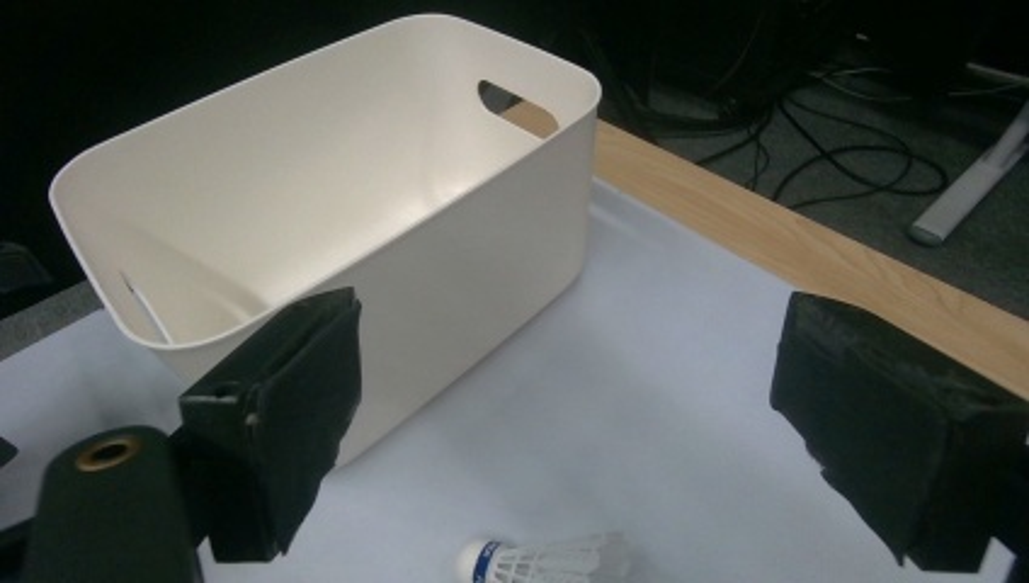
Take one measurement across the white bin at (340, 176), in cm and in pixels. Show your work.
Actual size ~ 22.6 cm
Opposite edges: (288, 63), (434, 391)
Size in pixels = sqrt((434 - 288)**2 + (391 - 63)**2) = 359 px
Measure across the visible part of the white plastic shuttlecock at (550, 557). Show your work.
Actual size ~ 7.9 cm
Opposite edges: (459, 557), (627, 557)
Size in pixels = 627 - 459 = 168 px
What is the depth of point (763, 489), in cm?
28.5
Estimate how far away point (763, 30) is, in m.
1.29
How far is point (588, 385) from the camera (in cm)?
33.4
